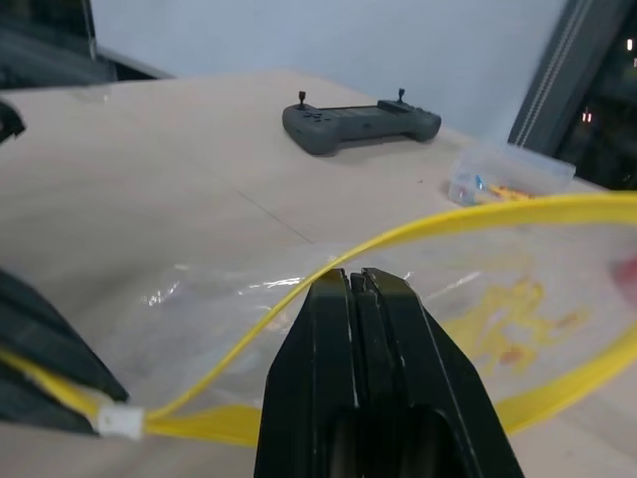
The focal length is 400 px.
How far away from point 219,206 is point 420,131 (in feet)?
1.045

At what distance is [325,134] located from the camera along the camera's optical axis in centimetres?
44.0

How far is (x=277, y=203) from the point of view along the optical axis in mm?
358

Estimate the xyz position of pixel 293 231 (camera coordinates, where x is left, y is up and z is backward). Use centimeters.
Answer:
(2.0, 0.6, -32.4)

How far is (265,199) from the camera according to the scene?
36.0 cm

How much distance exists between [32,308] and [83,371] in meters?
0.023

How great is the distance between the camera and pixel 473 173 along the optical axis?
0.456m

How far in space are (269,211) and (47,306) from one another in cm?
24.5

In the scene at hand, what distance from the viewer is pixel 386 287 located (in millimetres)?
78

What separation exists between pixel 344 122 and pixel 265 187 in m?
0.145

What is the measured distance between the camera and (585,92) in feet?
2.310

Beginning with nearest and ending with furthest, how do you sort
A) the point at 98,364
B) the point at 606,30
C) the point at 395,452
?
the point at 395,452 < the point at 98,364 < the point at 606,30

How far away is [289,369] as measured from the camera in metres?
0.063

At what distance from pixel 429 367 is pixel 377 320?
13 mm

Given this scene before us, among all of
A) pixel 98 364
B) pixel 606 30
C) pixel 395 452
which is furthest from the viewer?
pixel 606 30

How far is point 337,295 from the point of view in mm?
77

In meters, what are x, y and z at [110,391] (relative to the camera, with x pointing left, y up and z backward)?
(0.054, -0.039, -0.100)

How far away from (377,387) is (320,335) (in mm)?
12

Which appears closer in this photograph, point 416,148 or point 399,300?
point 399,300

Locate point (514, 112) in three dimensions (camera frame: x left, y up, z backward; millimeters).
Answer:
(-373, 241, -751)

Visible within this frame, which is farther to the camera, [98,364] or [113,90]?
[113,90]

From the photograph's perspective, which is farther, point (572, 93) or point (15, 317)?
point (572, 93)

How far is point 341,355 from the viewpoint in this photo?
0.063 m
